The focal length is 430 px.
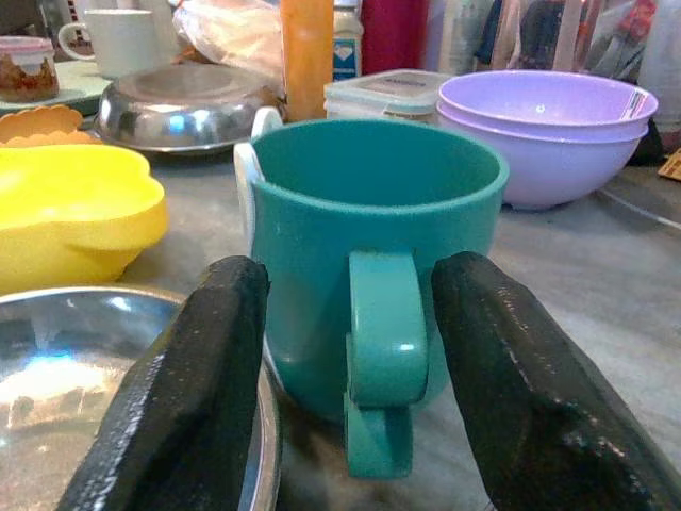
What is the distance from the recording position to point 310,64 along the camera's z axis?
0.419 m

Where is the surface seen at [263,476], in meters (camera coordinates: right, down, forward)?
(-0.018, 0.054, 0.101)

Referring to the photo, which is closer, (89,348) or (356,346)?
(356,346)

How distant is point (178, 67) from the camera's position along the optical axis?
0.459 metres

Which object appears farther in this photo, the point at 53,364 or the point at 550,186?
the point at 550,186

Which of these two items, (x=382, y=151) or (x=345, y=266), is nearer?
(x=345, y=266)

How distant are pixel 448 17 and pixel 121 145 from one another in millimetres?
413

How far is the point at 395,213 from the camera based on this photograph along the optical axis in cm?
9.4

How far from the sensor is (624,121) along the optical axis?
0.242m

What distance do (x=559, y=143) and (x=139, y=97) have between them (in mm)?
342

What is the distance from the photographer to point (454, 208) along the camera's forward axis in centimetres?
9.9

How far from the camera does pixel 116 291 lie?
0.167 metres

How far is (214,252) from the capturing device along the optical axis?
252mm

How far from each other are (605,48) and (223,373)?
439 mm

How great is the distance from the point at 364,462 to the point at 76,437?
11.3cm

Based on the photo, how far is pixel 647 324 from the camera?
201 mm

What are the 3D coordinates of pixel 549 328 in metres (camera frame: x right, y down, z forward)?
(0.032, 0.012, 0.066)

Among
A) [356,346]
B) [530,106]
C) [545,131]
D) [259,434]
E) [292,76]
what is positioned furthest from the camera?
[292,76]

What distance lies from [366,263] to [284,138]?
3.15 inches

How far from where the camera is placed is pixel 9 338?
161 millimetres

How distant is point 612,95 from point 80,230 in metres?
0.355

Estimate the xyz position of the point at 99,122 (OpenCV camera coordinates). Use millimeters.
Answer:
(-219, -113, 390)

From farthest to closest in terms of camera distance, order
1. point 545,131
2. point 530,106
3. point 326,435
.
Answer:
point 530,106 → point 545,131 → point 326,435
